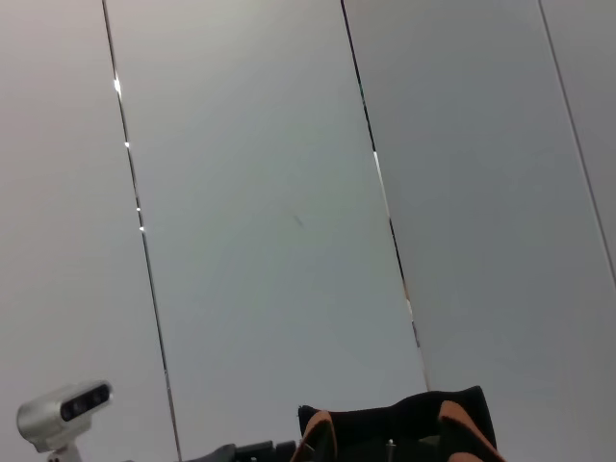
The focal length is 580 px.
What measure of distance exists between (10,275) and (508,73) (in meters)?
0.698

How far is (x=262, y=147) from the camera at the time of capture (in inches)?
35.85

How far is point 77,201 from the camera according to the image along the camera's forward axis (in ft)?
2.658

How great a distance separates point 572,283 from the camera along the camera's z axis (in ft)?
2.358

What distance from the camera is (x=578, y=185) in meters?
0.701

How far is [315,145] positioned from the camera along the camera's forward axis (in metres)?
0.941

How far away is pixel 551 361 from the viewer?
2.465 feet

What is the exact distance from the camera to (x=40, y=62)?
0.822 meters

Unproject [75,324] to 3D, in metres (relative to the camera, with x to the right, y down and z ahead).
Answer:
(-0.320, 0.123, 0.787)

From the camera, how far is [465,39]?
802mm

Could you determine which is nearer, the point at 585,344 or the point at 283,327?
the point at 585,344

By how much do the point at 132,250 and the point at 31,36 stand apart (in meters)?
0.331

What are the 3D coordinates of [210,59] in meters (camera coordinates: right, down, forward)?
(-0.161, -0.268, 0.904)

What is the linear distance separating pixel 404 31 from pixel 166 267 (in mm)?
501

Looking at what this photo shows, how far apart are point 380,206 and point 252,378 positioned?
34.4 centimetres

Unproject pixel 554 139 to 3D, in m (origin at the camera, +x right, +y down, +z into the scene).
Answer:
(0.293, -0.114, 0.717)

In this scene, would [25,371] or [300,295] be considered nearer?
[25,371]

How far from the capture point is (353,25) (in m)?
0.979

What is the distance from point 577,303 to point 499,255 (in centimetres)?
11.8

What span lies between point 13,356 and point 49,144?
28.6cm

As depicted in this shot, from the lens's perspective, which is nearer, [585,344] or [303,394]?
[585,344]
